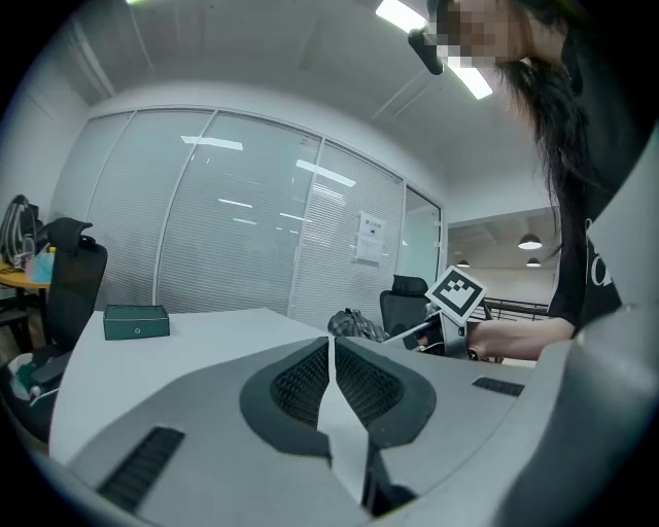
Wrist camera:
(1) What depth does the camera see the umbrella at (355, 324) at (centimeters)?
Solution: About 23.6 centimeters.
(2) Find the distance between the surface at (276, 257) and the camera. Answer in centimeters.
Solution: About 113.7 centimeters.
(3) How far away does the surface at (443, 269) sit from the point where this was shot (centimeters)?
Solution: About 195.7 centimeters.
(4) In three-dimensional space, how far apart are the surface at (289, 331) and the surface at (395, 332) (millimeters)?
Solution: About 799 millimeters.
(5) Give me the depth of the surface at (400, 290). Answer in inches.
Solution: About 46.4 inches.
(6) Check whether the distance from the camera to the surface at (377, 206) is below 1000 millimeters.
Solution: No.
